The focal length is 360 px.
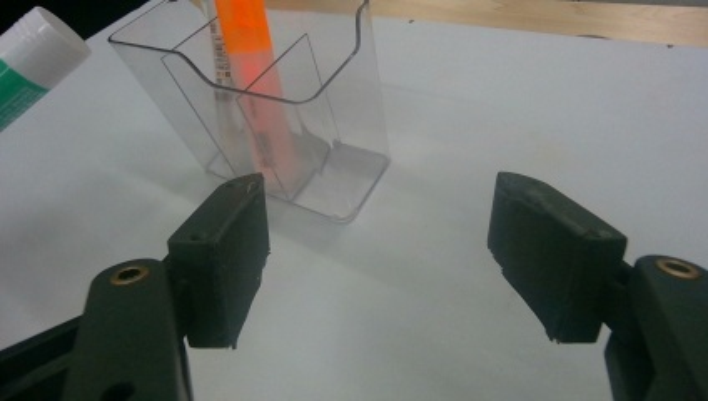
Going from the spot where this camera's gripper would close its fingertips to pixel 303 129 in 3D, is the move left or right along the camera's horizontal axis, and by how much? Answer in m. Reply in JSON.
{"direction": "left", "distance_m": 0.030}

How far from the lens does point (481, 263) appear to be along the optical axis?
0.182 metres

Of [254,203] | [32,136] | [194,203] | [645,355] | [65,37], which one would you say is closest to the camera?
[645,355]

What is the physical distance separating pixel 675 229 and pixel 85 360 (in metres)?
0.230

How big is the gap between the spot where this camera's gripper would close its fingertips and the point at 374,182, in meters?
0.116

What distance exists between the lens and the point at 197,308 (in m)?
0.073

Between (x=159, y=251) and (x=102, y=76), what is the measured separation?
0.284 m

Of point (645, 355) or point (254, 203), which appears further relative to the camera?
point (254, 203)

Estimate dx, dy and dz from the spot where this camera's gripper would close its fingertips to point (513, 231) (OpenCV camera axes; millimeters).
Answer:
(30, 1, -23)

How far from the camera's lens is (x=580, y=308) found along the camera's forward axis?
73 millimetres

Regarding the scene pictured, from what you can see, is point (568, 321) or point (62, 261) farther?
point (62, 261)

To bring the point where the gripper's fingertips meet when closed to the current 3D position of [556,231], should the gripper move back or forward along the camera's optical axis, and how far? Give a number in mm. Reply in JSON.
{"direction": "back", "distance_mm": 38}

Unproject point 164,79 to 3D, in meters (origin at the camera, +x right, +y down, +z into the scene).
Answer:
(-0.096, -0.062, 0.184)

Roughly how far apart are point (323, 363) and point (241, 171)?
125mm

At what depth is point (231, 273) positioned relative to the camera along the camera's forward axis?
0.076 meters

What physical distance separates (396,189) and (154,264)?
0.543ft

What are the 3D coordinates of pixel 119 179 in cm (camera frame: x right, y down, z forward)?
(-17.8, -1.6, 27.5)

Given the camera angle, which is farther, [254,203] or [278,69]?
[278,69]

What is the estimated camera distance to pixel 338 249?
20.2 centimetres

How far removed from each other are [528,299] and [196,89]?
167 millimetres

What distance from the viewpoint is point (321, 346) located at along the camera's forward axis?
0.169 m

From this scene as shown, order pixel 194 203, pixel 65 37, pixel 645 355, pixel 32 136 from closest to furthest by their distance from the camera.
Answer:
pixel 645 355
pixel 65 37
pixel 194 203
pixel 32 136

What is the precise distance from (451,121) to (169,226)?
20.1 centimetres

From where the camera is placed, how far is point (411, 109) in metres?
0.266

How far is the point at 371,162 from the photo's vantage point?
0.730ft

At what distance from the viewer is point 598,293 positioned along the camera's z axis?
0.234 feet

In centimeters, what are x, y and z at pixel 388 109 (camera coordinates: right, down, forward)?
(2.6, -6.8, 27.2)
